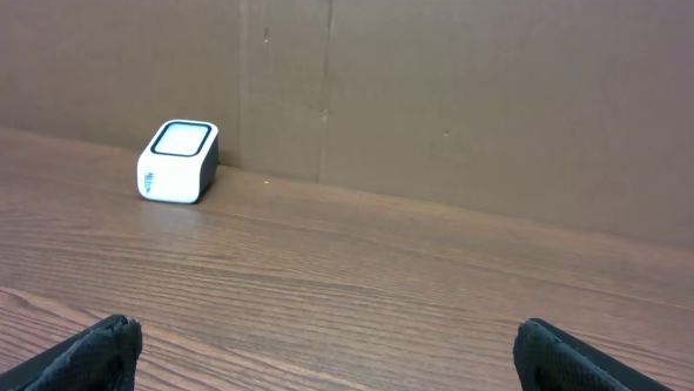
Does the point at (520, 351) lie farther from the camera than the point at (69, 268)? True or false?
false
which of the point at (540, 242) and the point at (556, 305) does the camera see from farther away
the point at (540, 242)
Checking: how far is the point at (60, 281) from the point at (556, 305), in cm? Round it.
52 cm
distance from camera to the point at (25, 261), in cm? Round it.
39 cm
From the camera, how far is the point at (60, 281), in cm? Round it.
37 cm
how about the point at (496, 167), is it farther than 150 cm from the camera
True or false?
false
